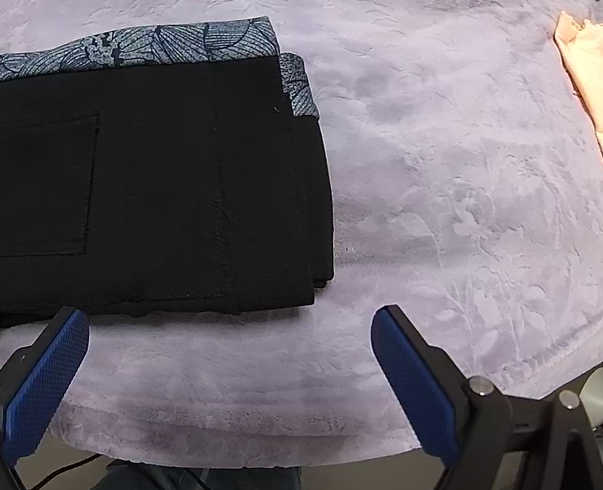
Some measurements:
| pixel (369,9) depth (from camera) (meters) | 0.29 |
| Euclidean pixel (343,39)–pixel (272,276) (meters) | 0.22 |
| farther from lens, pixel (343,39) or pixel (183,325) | pixel (343,39) |
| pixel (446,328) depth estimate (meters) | 0.26 |
